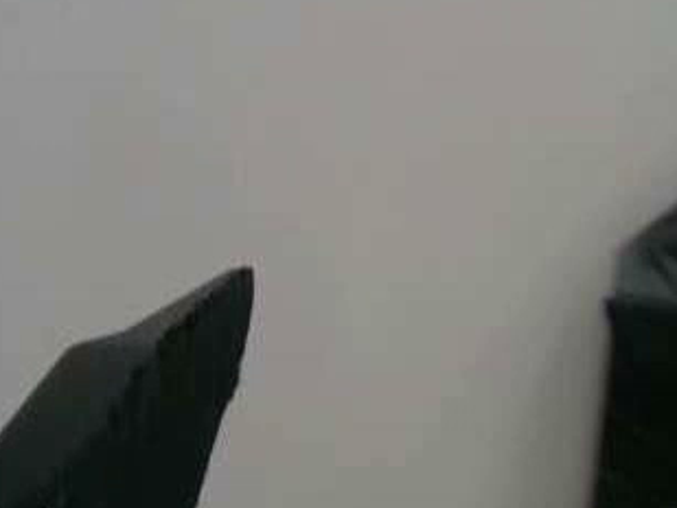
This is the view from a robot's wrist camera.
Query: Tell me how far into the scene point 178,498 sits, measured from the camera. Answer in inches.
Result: About 4.1 inches
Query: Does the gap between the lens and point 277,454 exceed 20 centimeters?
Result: Yes
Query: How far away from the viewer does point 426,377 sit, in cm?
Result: About 49.6 centimeters
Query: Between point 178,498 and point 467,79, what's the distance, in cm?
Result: About 40.7 centimeters
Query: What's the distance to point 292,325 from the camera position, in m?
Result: About 0.498 meters
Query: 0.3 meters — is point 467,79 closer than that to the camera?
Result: No
